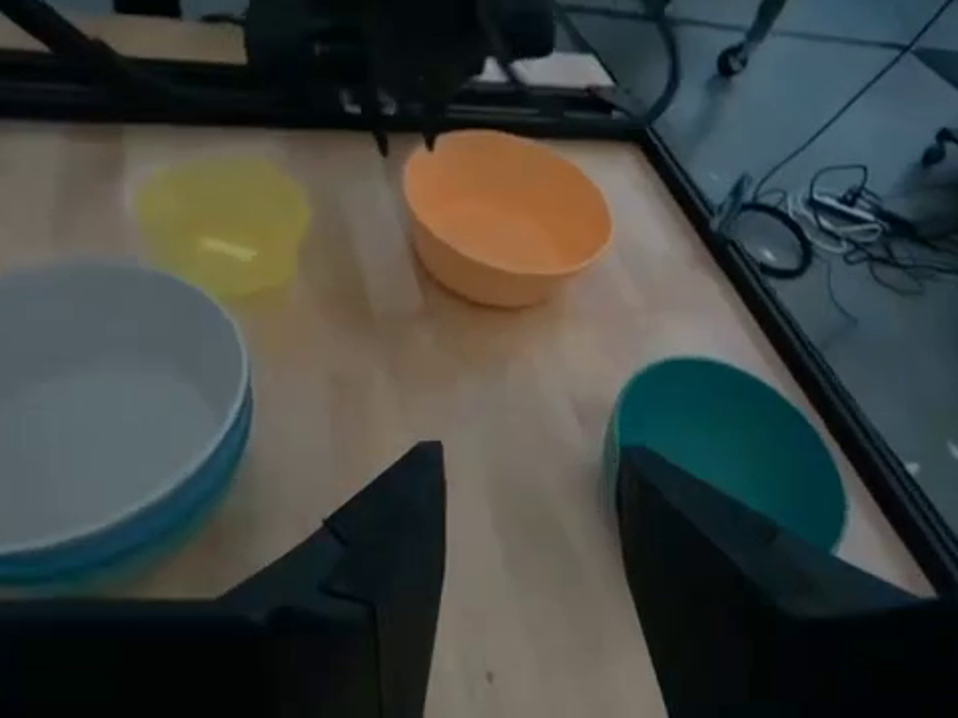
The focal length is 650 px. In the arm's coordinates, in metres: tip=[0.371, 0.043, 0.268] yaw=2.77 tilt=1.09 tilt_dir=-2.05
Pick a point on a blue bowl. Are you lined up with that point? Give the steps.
Blue bowl: at (38, 435)
Where the gripper would land if it went straight down: below the picture
Error right in the picture ~ -0.201 m
Error up in the picture ~ 0.144 m
Picture right, in the arm's axes = (cos(yaw), sin(yaw)) = (cos(2.77), sin(2.77)) = (-0.932, 0.363)
Picture up, in the arm's axes = (-sin(yaw), cos(yaw)) = (-0.363, -0.932)
Move = error right * picture right + error up * picture up = -0.201 * (-0.932, 0.363) + 0.144 * (-0.363, -0.932) = (0.135, -0.207) m
Goal = tip + move = (0.371, 0.043) + (0.135, -0.207) = (0.506, -0.164) m
Distance to move = sqrt(0.135**2 + (-0.207)**2) = 0.247 m
Lined up (within 0.02 m)? 0.247 >= 0.02, so no
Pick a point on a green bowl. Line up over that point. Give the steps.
Green bowl: at (699, 411)
Where the gripper would land if it went straight down: below the picture
Error right in the picture ~ 0.202 m
Error up in the picture ~ 0.214 m
Picture right, in the arm's axes = (cos(yaw), sin(yaw)) = (cos(2.77), sin(2.77)) = (-0.932, 0.363)
Picture up, in the arm's axes = (-sin(yaw), cos(yaw)) = (-0.363, -0.932)
Move = error right * picture right + error up * picture up = 0.202 * (-0.932, 0.363) + 0.214 * (-0.363, -0.932) = (-0.266, -0.126) m
Goal = tip + move = (0.371, 0.043) + (-0.266, -0.126) = (0.105, -0.083) m
Distance to move = sqrt((-0.266)**2 + (-0.126)**2) = 0.294 m
Lined up before the move (within 0.02 m)? 0.294 >= 0.02, so no
